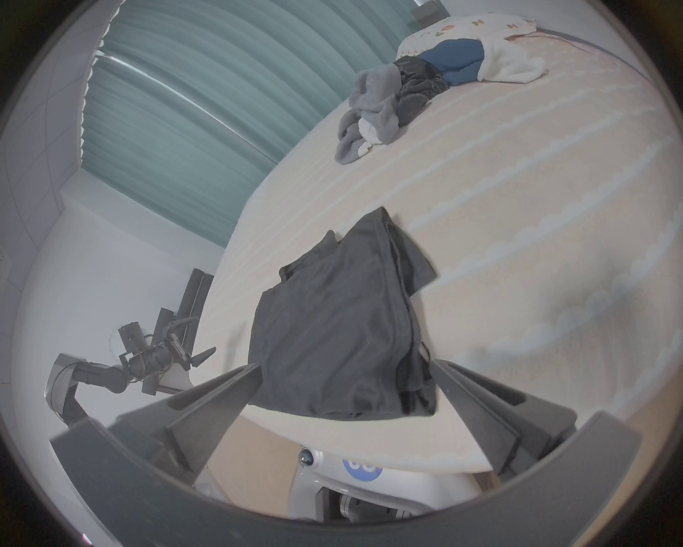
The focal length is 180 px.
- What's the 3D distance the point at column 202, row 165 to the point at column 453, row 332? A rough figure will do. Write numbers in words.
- Two thousand two hundred one millimetres
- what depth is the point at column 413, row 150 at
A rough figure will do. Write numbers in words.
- Two hundred fifty-four millimetres
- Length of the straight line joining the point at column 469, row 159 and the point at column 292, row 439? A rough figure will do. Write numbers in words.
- Four hundred twenty-nine millimetres
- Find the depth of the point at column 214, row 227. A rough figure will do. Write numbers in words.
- Two thousand eighty-six millimetres
